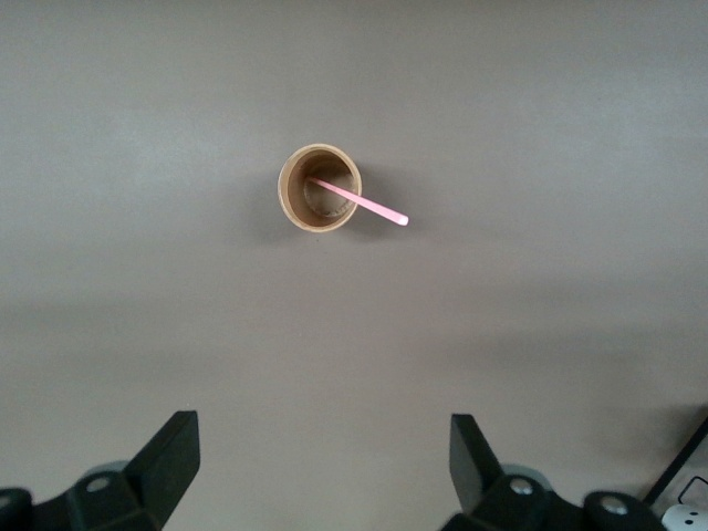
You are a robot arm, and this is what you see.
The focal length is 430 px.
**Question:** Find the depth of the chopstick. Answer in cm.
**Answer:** around 39.0cm

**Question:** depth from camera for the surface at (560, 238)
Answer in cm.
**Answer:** around 53.1cm

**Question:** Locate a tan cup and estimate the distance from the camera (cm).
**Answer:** (318, 188), 52.7cm

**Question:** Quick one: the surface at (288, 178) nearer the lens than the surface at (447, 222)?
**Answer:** yes

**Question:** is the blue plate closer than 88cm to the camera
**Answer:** blue plate not visible

